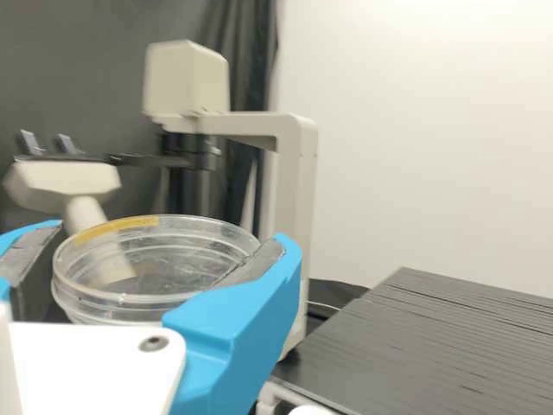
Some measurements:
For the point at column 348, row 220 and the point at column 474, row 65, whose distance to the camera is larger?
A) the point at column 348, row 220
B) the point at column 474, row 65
A
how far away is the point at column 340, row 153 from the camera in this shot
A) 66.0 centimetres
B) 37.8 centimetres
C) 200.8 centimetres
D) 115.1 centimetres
D
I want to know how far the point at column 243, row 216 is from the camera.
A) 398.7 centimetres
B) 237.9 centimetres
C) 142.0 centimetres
C
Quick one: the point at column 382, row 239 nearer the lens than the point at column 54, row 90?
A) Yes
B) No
B
